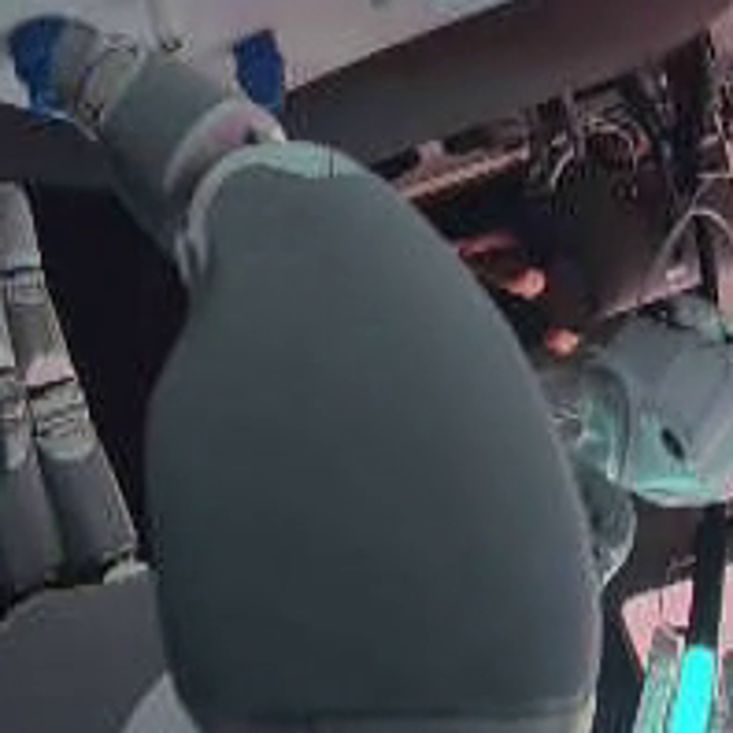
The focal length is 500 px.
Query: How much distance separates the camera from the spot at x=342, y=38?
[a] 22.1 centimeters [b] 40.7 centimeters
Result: [a] 22.1 centimeters
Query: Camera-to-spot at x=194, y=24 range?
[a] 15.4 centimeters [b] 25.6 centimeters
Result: [a] 15.4 centimeters
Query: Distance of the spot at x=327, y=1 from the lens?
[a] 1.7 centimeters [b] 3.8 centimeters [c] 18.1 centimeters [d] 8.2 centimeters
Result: [c] 18.1 centimeters
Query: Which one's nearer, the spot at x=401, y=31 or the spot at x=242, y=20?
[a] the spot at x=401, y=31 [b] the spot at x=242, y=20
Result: [b] the spot at x=242, y=20
